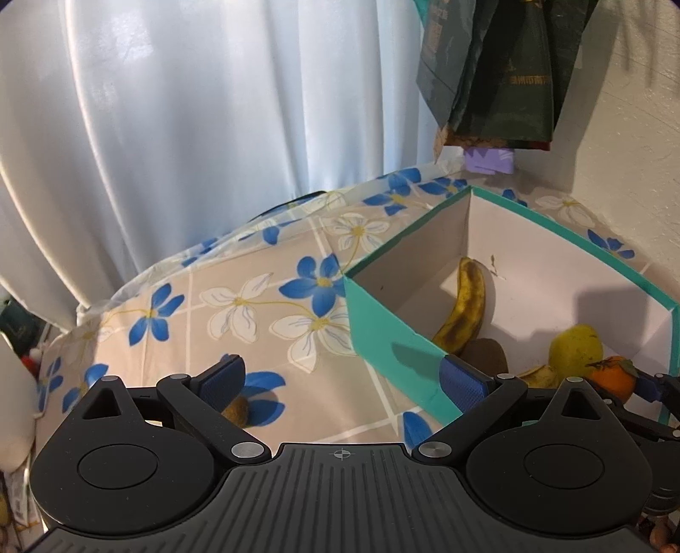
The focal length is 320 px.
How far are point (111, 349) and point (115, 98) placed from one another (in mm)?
351

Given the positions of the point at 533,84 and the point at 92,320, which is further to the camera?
the point at 92,320

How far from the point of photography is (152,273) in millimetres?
469

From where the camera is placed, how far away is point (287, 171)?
539mm

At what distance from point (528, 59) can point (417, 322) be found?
1.137ft

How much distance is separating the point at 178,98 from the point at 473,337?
492 millimetres

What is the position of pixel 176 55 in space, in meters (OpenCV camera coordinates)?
(-0.229, -0.314, 0.316)

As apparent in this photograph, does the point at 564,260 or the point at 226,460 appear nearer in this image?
the point at 226,460

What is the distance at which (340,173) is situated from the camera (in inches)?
22.88

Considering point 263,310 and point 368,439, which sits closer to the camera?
point 368,439

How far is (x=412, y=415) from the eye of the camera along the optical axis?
27.3 centimetres

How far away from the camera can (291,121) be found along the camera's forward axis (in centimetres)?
48.2

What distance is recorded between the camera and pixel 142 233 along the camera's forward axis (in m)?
0.452

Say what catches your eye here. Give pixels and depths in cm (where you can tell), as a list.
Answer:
- orange (611,380)
- box (381,337): 25.8 cm

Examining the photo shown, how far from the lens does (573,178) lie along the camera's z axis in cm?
46.4

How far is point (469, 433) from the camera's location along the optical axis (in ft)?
0.220

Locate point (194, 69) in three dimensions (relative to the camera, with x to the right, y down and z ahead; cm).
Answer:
(-21.0, -30.3, 34.6)

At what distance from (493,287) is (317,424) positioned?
0.263m
